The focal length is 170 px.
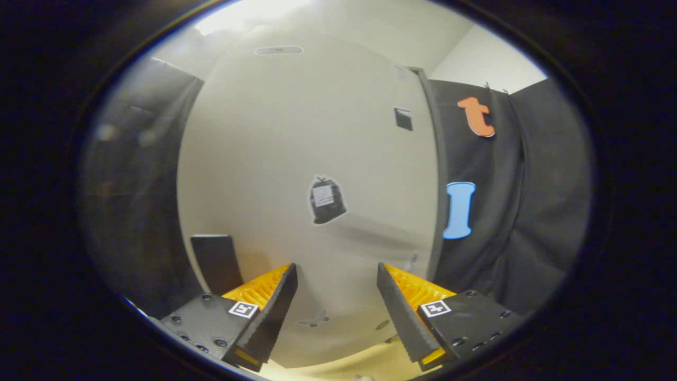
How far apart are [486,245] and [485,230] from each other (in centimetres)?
10.3

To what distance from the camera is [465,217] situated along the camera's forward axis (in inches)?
25.36

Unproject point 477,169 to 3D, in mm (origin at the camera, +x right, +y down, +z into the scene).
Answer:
(601, -143, 595)

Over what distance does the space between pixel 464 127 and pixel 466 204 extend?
0.404m

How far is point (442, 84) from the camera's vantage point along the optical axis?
57.3cm

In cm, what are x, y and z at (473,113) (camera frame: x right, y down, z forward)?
(61.5, -45.3, 54.2)

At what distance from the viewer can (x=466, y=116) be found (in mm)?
566

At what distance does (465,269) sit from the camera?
663mm

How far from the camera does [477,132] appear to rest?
55.9 centimetres

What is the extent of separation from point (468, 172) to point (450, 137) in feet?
0.638

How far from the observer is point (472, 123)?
56.1 cm

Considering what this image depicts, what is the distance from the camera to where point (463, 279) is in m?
0.671

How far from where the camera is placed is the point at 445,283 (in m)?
0.709

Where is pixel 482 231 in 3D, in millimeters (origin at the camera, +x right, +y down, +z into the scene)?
(668, 187, 617)

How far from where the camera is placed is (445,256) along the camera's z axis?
0.697m
